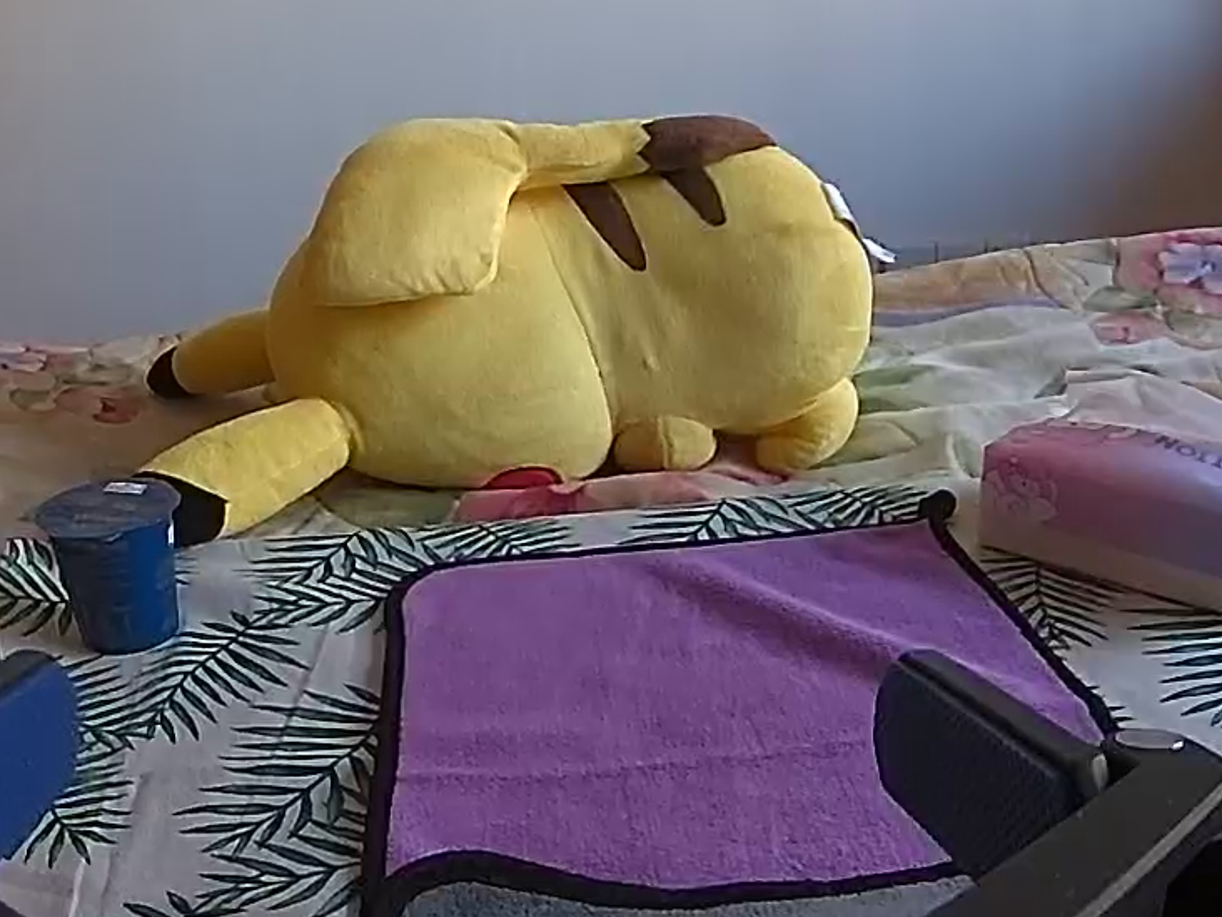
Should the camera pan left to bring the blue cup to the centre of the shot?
yes
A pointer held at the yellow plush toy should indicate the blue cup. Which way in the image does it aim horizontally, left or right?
left
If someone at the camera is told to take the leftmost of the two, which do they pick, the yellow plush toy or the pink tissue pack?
the yellow plush toy
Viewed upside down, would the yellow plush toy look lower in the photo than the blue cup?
yes
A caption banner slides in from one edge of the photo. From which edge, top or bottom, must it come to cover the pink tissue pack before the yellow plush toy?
bottom
